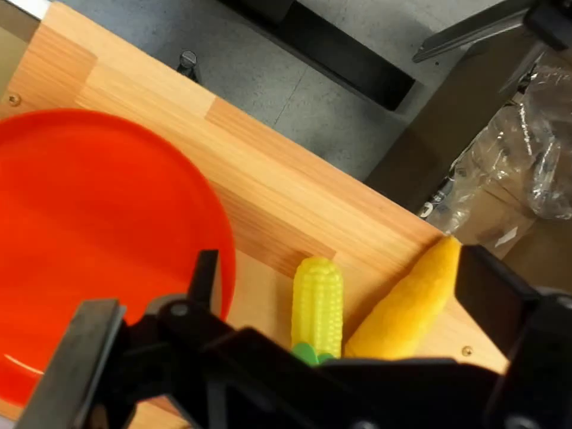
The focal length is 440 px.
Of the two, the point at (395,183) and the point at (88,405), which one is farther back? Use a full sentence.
In terms of distance to the camera, between the point at (395,183) and the point at (88,405) the larger belongs to the point at (395,183).

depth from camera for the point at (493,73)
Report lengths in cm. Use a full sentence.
The point at (493,73) lies at roughly 65.4 cm from the camera.

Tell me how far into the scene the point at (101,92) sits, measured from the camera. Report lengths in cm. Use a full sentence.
From the look of it, the point at (101,92) is 26.1 cm from the camera.

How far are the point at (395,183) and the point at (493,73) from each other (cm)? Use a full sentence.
As the crow flies, the point at (395,183) to the point at (493,73) is 21.1 cm.

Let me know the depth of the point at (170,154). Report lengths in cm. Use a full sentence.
The point at (170,154) is at a depth of 25.9 cm.

